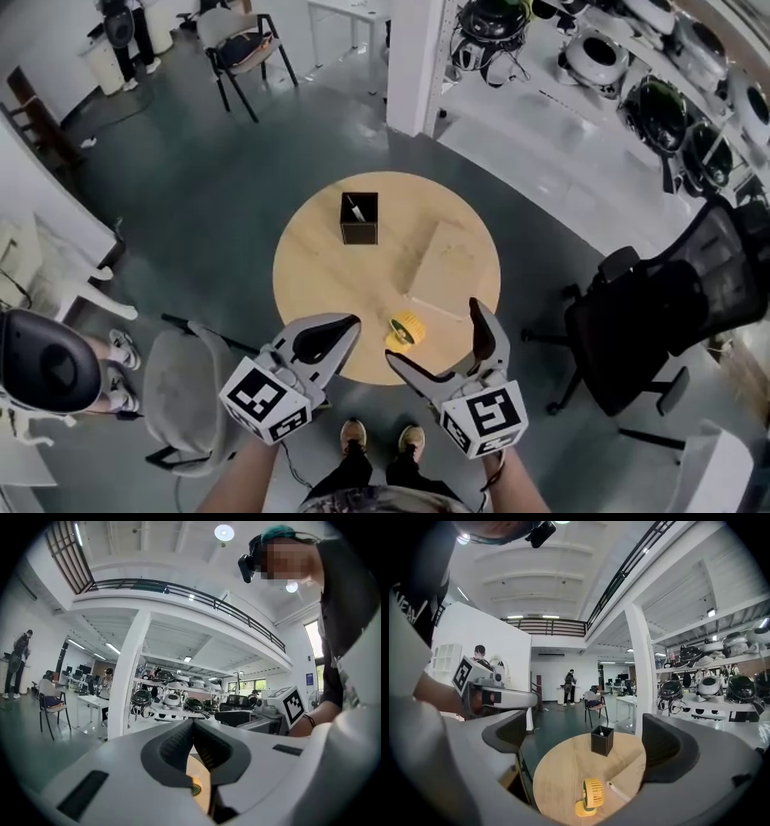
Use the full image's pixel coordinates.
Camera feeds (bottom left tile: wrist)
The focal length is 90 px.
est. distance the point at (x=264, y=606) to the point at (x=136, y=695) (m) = 5.61
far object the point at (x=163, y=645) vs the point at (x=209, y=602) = point at (x=163, y=645)
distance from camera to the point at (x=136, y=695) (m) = 1.24
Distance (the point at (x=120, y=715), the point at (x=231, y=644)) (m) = 3.00
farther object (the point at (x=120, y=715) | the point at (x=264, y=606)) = point at (x=264, y=606)
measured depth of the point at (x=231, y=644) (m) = 2.46
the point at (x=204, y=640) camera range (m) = 2.44
